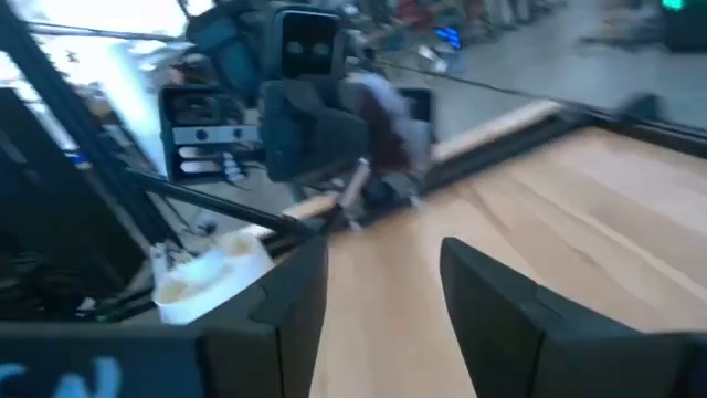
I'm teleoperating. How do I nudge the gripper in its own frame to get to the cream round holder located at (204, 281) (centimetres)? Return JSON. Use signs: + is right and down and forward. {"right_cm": -20.4, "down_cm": 20.5, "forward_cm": 29.7}
